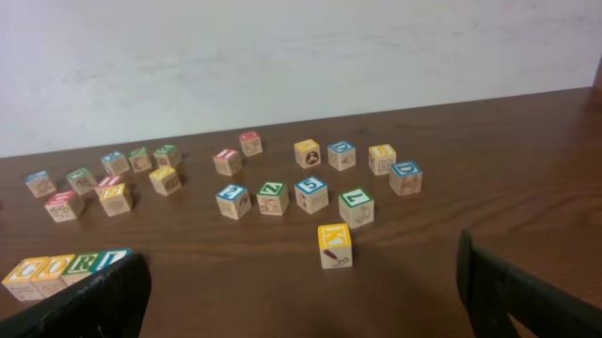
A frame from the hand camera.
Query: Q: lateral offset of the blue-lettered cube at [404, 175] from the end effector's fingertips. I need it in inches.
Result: 5.0 inches right
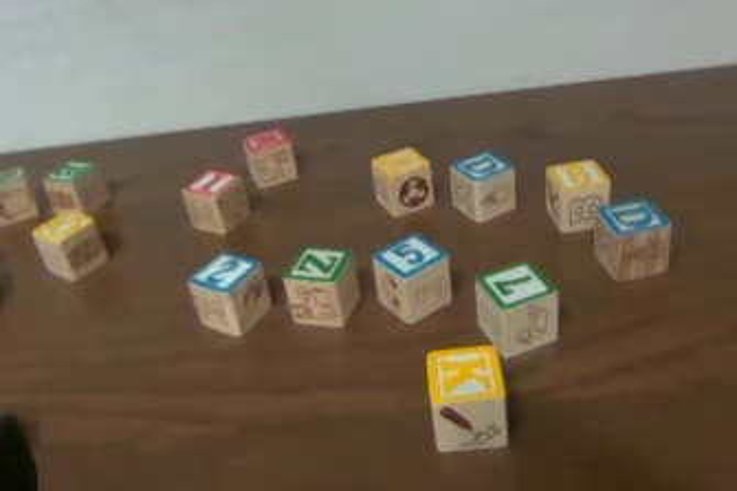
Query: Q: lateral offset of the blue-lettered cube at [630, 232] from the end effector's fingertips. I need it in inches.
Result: 5.0 inches right
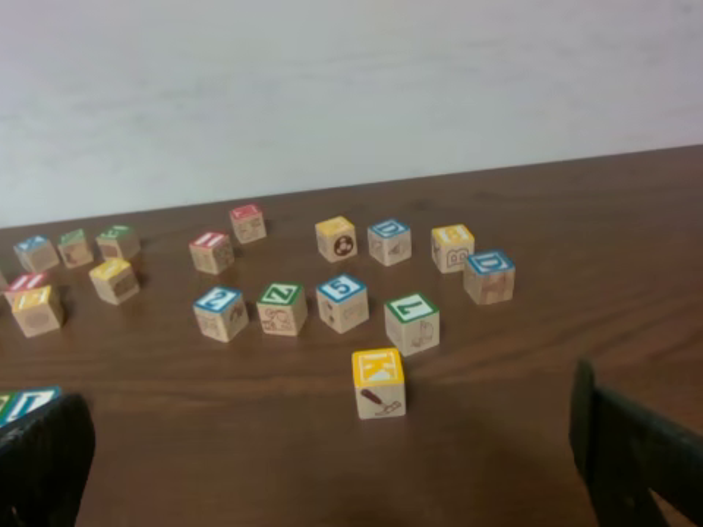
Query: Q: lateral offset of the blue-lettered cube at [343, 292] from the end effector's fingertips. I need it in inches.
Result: 0.6 inches right
